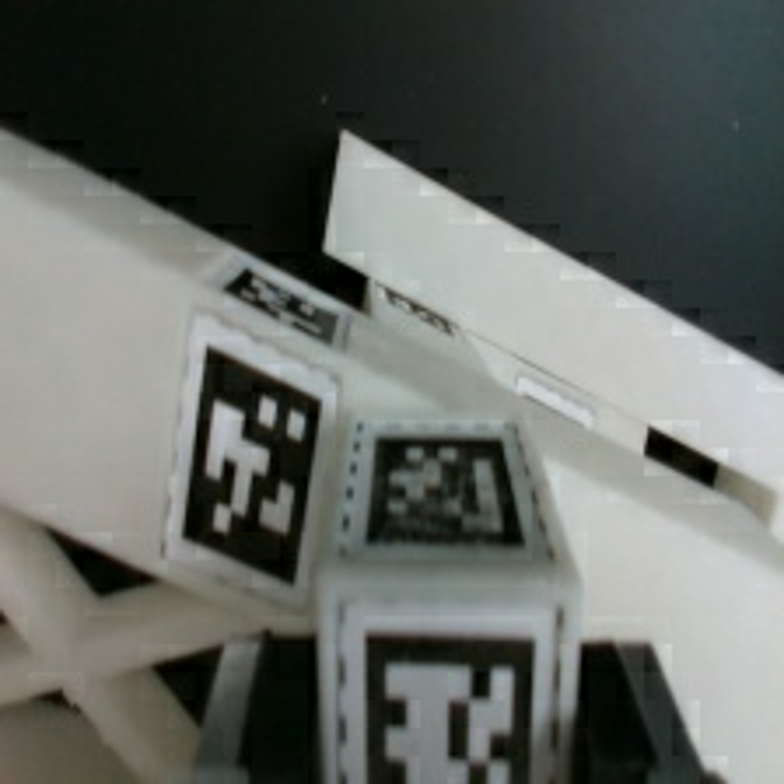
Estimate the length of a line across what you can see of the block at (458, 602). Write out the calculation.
Real size ≈ 3.2 cm
Opposite edges: (320, 602), (579, 602)
Size in the image = 579 - 320 = 259 px
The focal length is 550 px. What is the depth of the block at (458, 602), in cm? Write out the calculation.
Depth = focal length · real size / size in the image = 550 · 3.2 / 259 = 6.8 cm
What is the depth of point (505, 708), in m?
0.070
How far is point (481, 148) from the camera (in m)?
0.187
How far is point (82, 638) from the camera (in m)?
0.125
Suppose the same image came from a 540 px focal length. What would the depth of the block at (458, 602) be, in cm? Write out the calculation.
Depth = focal length · real size / size in the image = 540 · 3.2 / 259 = 6.7 cm
